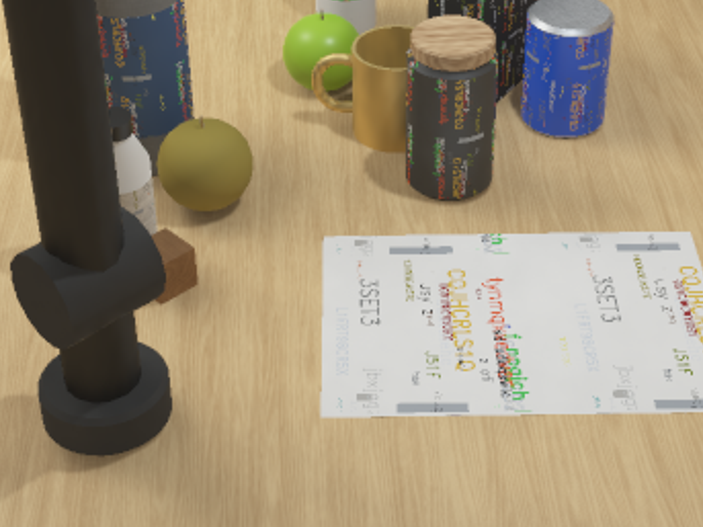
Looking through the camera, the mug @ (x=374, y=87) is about 128.7 cm away.
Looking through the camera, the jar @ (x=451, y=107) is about 120.0 cm away.
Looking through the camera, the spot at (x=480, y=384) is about 108.6 cm away.
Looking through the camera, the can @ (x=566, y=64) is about 128.4 cm away.
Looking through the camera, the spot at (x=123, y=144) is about 113.1 cm away.
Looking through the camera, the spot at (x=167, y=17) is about 121.8 cm away.
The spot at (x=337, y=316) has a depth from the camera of 114.7 cm.
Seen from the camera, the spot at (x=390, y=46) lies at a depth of 134.1 cm.
